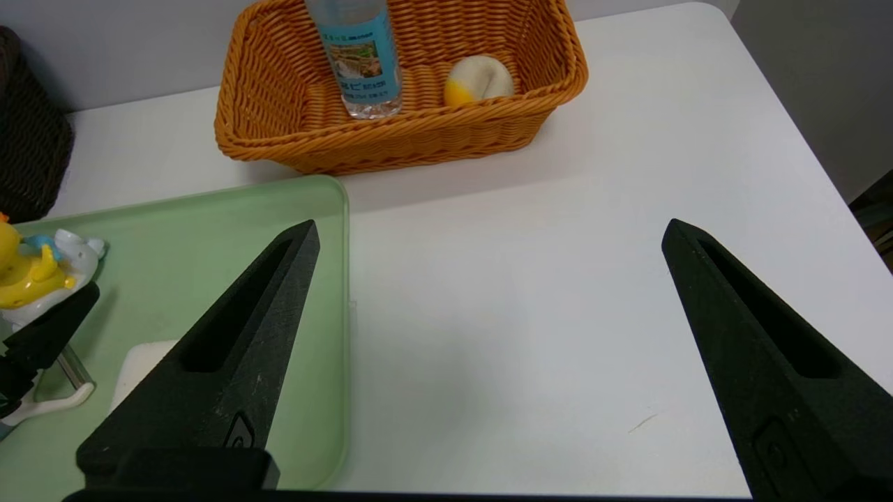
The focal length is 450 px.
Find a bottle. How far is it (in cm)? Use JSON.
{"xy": [351, 21], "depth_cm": 35.4}
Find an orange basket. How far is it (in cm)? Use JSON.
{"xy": [283, 123], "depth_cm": 43.6}
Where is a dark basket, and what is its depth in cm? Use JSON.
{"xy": [35, 130], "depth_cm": 44.3}
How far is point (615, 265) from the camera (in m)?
0.356
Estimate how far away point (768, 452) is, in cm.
7.5
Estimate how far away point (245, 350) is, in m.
0.077
